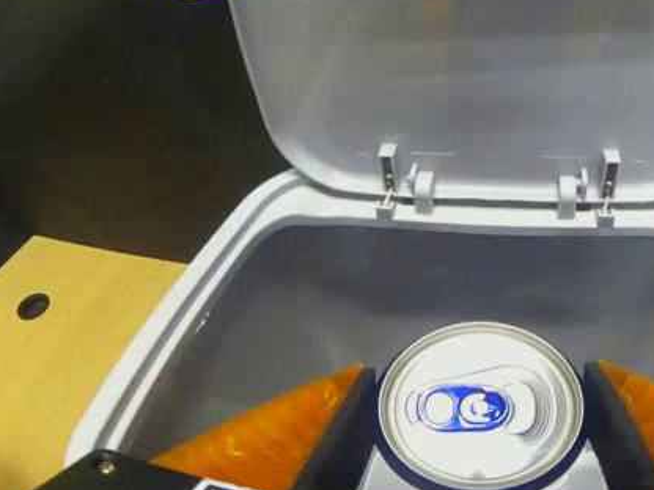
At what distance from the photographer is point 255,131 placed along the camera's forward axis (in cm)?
43.9

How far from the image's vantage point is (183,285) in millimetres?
173

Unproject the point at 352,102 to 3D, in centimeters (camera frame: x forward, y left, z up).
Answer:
(18.2, -0.8, 6.0)

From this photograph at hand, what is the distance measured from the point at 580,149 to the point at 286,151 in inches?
4.70

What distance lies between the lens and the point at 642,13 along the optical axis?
11.8cm

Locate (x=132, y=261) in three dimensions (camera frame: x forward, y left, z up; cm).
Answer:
(64.7, 26.5, -3.4)

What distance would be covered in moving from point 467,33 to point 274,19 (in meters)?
0.07

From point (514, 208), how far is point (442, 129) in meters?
0.05

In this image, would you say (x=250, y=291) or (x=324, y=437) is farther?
(x=250, y=291)

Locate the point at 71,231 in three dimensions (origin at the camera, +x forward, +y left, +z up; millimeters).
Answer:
(669, 379, 3)

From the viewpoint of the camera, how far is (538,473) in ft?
0.35

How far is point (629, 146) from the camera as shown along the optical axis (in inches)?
6.26

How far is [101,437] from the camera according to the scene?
4.97 inches

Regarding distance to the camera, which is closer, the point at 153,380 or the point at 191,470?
the point at 191,470

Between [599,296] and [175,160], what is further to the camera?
[175,160]

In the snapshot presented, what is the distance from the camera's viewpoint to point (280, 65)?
17.7cm

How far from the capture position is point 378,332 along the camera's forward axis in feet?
0.92

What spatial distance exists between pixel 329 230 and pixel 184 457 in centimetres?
13.8

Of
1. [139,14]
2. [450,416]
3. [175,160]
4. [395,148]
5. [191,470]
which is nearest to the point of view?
[191,470]

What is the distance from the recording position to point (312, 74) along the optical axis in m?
0.18

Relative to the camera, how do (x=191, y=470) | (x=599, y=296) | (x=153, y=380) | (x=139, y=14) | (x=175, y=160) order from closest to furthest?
(x=191, y=470)
(x=153, y=380)
(x=599, y=296)
(x=139, y=14)
(x=175, y=160)

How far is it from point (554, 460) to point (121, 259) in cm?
64.0

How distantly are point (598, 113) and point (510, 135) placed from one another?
0.114 ft
